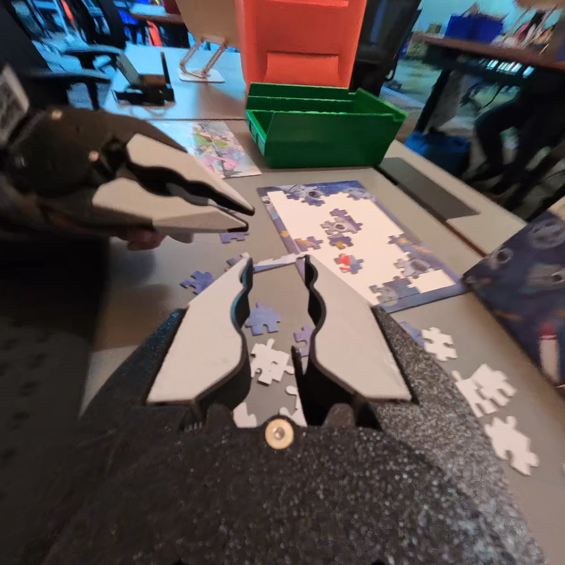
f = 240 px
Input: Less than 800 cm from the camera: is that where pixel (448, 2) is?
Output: yes
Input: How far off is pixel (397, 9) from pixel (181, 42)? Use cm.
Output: 208.8 cm
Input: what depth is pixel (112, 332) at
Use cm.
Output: 22.6 cm
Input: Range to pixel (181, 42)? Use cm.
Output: 213.5 cm
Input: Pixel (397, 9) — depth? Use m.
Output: 0.972 m
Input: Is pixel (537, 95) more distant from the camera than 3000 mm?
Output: no
